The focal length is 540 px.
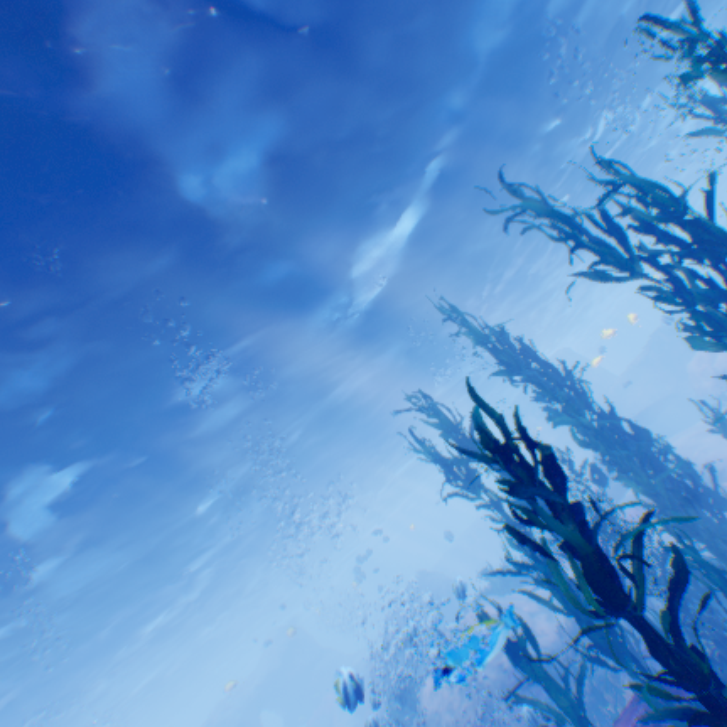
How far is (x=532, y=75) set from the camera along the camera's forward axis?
546 inches

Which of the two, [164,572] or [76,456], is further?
[164,572]

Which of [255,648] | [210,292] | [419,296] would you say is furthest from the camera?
[255,648]

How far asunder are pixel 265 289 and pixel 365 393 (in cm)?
1160

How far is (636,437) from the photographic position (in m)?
10.3

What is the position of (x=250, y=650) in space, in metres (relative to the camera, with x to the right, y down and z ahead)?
(-13.03, 33.51, 65.18)

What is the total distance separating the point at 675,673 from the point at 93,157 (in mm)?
9033

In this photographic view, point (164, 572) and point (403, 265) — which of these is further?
point (164, 572)

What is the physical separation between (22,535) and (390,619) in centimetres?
2256

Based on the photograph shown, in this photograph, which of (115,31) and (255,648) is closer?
(115,31)

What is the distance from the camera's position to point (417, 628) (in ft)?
44.3

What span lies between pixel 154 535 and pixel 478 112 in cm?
1754

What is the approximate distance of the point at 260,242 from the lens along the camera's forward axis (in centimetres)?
1178

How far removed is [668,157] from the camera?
1153 inches

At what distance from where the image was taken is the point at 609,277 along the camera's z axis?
23.9 ft

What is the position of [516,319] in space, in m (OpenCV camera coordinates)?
(9.72, -2.80, 33.31)

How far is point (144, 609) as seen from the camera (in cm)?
2568

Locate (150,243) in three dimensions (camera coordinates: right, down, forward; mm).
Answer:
(-3777, -2163, 9861)

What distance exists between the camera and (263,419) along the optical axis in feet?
61.8

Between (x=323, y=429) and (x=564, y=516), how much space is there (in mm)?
20138

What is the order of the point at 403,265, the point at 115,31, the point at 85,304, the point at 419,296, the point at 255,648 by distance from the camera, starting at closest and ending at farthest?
the point at 115,31, the point at 85,304, the point at 403,265, the point at 419,296, the point at 255,648

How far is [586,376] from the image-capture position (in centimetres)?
4030

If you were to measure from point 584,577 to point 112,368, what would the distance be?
10.6 m
